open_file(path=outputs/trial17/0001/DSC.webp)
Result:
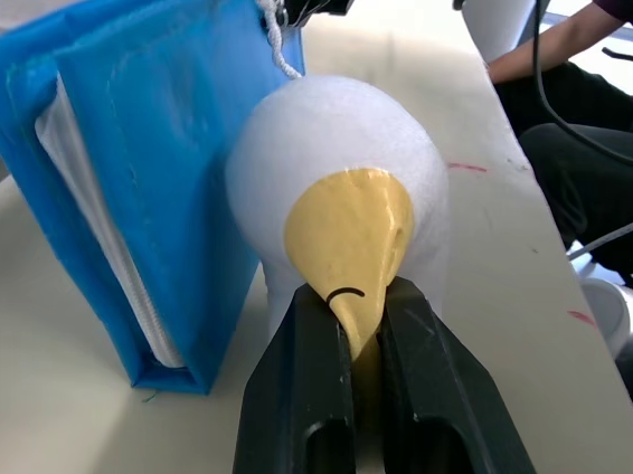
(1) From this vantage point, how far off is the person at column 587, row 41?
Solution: About 873 mm.
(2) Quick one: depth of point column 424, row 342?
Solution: About 65 mm.
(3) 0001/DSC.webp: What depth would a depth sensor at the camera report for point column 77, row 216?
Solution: About 78 mm.
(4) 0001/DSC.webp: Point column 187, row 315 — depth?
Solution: About 97 mm.
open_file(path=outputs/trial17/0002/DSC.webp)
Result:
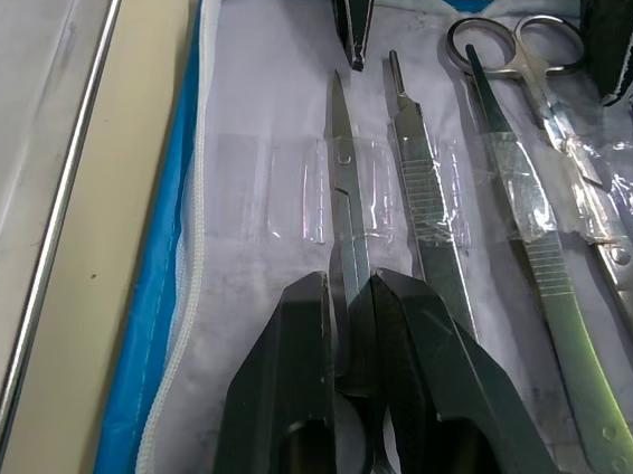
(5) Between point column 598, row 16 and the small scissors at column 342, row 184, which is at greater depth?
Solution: Point column 598, row 16.
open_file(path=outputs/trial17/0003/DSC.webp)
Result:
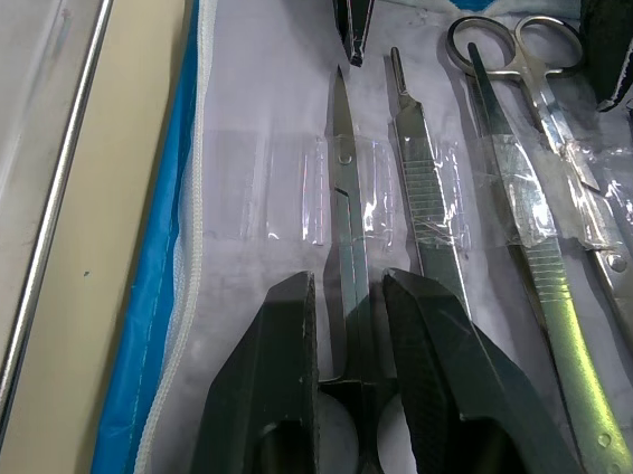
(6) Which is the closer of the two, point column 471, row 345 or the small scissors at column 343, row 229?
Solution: Point column 471, row 345.
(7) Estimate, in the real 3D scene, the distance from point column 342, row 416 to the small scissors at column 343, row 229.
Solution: About 44 mm.
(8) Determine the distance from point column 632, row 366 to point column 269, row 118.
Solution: About 112 mm.
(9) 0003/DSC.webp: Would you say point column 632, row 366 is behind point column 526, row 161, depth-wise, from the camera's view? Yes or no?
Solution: No.
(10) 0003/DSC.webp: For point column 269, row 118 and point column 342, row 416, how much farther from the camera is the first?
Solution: About 35 mm.
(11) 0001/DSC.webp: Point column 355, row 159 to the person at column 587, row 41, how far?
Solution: About 1027 mm.
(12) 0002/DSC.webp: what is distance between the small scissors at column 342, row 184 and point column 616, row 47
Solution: About 92 mm.
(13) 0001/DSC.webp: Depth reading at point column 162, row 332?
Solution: About 94 mm.
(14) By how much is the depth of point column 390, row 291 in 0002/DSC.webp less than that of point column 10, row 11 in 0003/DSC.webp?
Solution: 57 mm.
